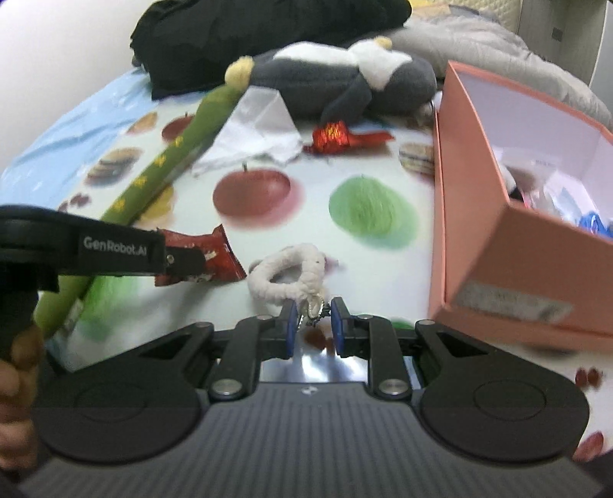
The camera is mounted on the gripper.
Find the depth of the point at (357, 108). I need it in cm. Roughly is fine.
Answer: 37cm
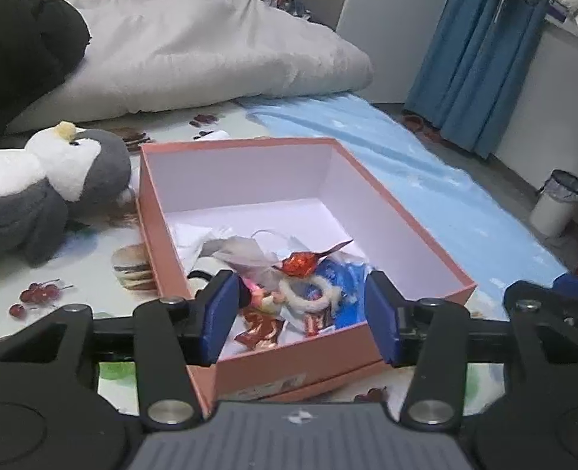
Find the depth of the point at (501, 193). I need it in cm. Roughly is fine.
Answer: 213cm
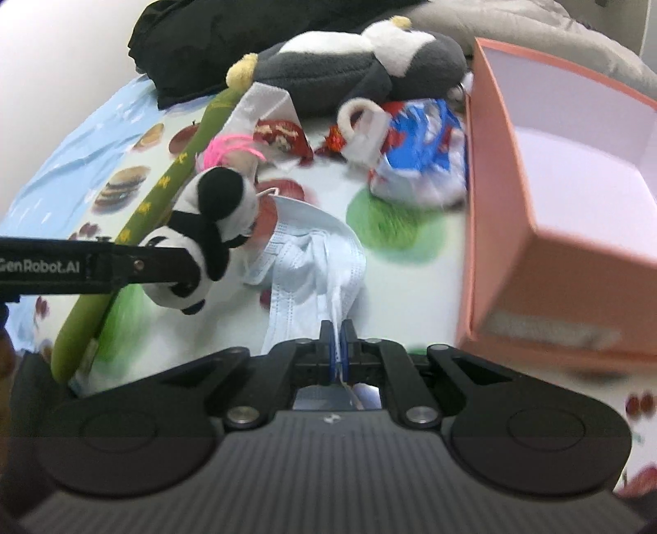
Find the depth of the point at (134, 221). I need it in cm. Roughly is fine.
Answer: 26cm
